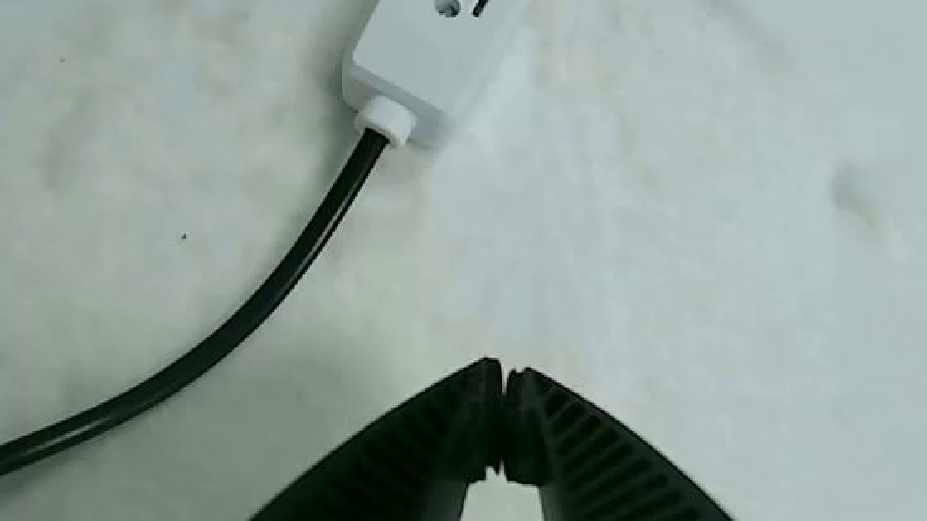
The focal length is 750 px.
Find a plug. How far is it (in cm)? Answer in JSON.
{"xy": [443, 20], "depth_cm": 16.2}
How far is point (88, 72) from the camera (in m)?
0.158
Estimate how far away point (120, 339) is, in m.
0.146
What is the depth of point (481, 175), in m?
0.177
